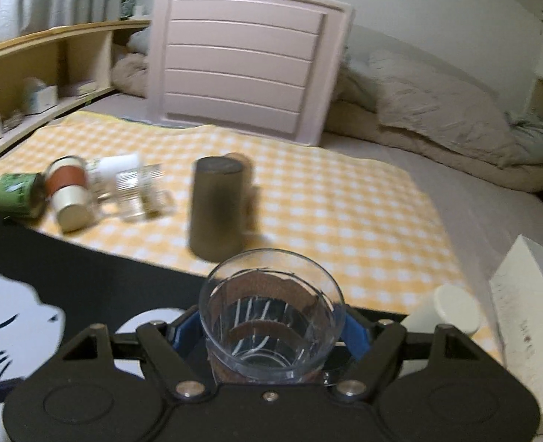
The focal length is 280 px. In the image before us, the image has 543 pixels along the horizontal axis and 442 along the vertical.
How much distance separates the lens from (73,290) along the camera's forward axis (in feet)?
0.82

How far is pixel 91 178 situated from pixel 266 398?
44.5 cm

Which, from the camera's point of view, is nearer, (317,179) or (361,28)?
(317,179)

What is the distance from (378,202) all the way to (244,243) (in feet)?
0.95

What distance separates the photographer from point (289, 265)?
0.408ft

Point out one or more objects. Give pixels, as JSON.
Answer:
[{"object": "brown band", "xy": [271, 318]}]

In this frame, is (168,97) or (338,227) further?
(168,97)

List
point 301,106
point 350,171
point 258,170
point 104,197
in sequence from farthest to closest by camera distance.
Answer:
point 301,106, point 350,171, point 258,170, point 104,197

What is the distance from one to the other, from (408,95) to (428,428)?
996 millimetres

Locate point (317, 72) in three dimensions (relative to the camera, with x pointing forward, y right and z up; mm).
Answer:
(617, 113, 375)

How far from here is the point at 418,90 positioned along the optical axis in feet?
2.61

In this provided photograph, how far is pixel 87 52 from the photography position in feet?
2.56

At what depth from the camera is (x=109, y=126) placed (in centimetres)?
60.1

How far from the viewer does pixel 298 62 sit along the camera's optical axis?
60.3 centimetres

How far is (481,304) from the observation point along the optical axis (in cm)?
34.6

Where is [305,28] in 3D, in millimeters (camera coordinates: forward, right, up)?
(548, 81, 469)

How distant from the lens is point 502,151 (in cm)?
79.1

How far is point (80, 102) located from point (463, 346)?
1120mm
